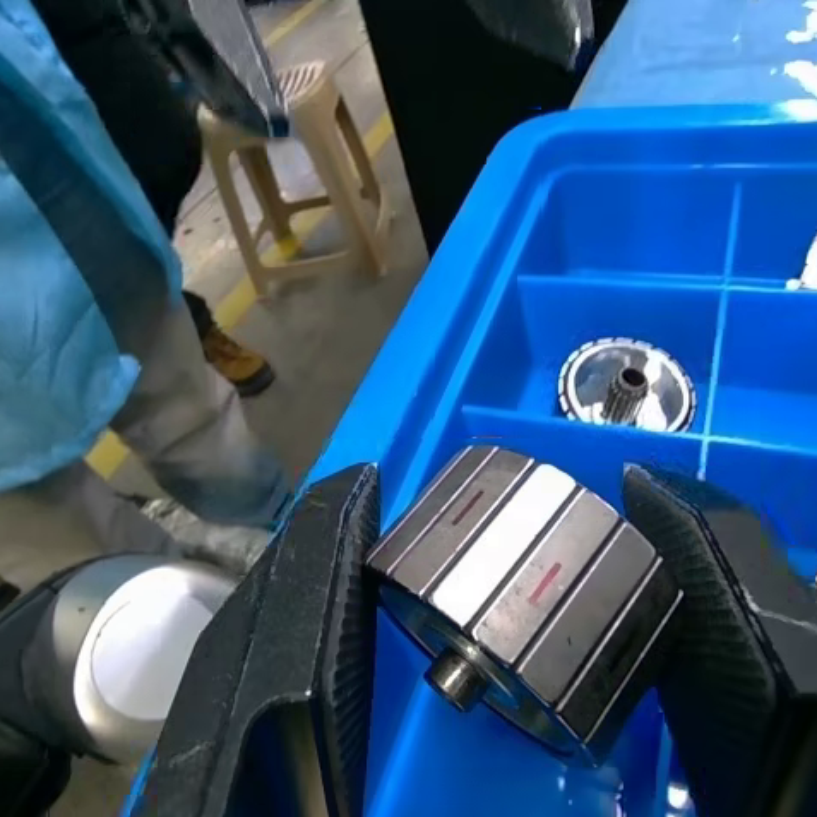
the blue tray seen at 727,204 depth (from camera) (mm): 196
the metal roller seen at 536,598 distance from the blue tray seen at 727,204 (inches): 6.5
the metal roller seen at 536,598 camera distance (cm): 7.5
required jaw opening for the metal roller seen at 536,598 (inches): 1.4
